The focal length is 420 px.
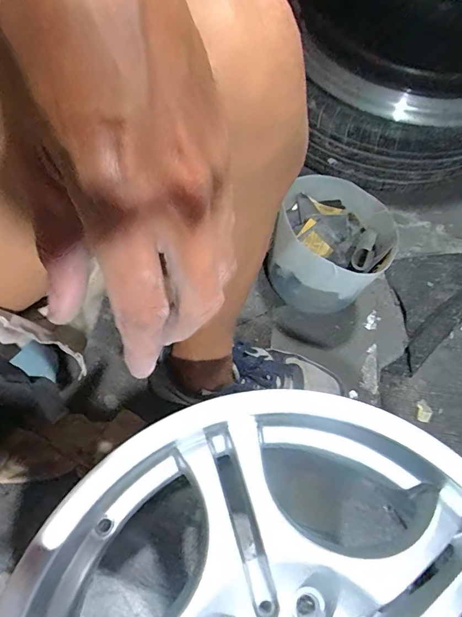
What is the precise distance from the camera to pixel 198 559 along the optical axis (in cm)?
50.9

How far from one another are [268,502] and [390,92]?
64.6cm

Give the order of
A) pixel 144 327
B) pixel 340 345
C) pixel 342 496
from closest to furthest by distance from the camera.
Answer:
1. pixel 144 327
2. pixel 342 496
3. pixel 340 345

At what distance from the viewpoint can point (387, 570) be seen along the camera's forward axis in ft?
1.136

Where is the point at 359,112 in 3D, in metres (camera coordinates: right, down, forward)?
(0.219, -0.334, 0.712)

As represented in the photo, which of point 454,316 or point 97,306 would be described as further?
point 454,316

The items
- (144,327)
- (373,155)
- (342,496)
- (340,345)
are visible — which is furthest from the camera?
(373,155)

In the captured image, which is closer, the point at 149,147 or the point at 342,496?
the point at 149,147

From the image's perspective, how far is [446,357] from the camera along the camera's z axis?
0.654 m

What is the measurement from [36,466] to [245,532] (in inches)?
12.01

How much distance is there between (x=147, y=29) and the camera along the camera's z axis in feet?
0.427

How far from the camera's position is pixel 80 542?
0.364 meters

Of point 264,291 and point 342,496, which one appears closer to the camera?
point 342,496

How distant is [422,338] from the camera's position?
66.2cm

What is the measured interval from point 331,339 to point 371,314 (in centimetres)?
8.7

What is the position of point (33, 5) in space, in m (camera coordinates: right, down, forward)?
(-0.058, -0.089, 0.123)

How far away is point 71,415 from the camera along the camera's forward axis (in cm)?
57.7

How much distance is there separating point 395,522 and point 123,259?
550 millimetres

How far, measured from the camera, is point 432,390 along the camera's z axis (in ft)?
2.073

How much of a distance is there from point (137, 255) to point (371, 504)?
536mm

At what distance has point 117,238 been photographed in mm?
137

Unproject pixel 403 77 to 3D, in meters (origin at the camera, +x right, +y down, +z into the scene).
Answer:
(0.285, -0.382, 0.690)

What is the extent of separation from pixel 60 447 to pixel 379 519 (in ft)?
1.397
